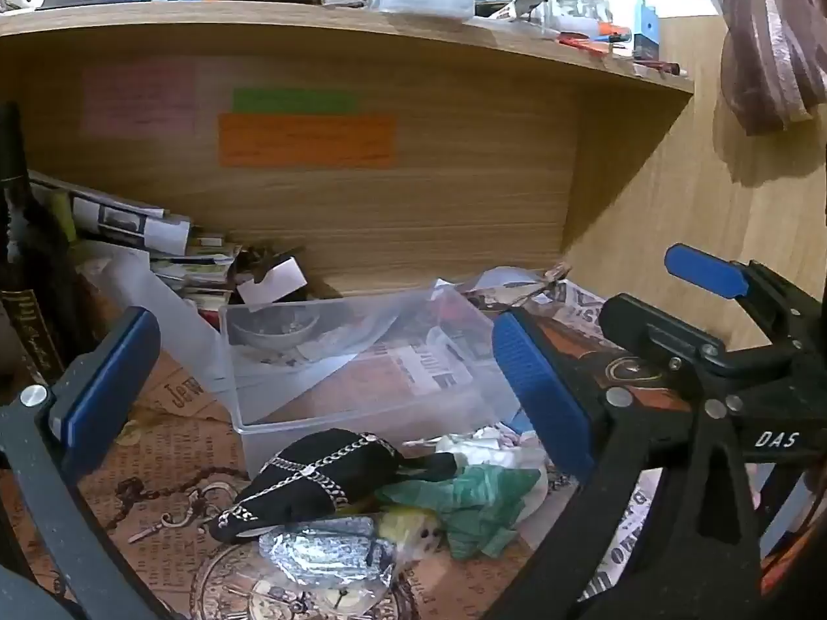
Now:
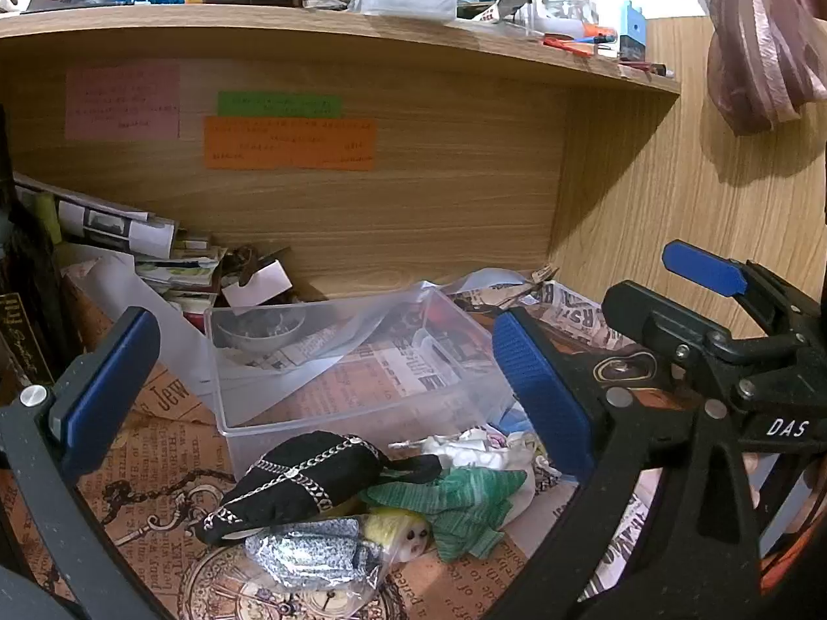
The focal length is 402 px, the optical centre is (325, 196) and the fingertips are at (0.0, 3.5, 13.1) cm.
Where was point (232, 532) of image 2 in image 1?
[246, 529]
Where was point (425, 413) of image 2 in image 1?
[439, 411]
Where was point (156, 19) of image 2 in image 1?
[174, 16]
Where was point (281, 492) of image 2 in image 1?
[296, 490]
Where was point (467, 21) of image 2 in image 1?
[485, 19]
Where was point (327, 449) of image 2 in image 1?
[343, 447]
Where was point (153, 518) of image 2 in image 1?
[166, 516]
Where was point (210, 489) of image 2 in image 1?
[224, 487]
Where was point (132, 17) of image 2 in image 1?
[148, 13]
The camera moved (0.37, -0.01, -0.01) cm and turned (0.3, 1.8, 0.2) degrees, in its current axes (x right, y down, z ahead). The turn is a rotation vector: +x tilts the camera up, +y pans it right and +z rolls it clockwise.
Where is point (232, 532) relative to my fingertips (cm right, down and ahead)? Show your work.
Match in image 1: (246, 529)
Lens distortion: too large to triangulate
Estimated depth ≈ 15.9 cm
Right of the camera ≈ -5.2 cm
Down from the camera ≈ 18.6 cm
From the fingertips = (right, down, depth) − fingertips = (-5.2, 18.6, 15.9) − (0.0, 3.5, 13.1) = (-5.2, 15.1, 2.8) cm
Would closing now pinch that exact spot? no
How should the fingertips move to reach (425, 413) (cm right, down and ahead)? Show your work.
Match in image 1: (439, 411)
Lens distortion: too large to triangulate
Estimated depth ≈ 27.8 cm
Right of the camera ≈ 7.9 cm
Down from the camera ≈ 17.2 cm
From the fingertips = (right, down, depth) − fingertips = (7.9, 17.2, 27.8) − (0.0, 3.5, 13.1) = (7.9, 13.7, 14.7) cm
Would closing now pinch that exact spot? no
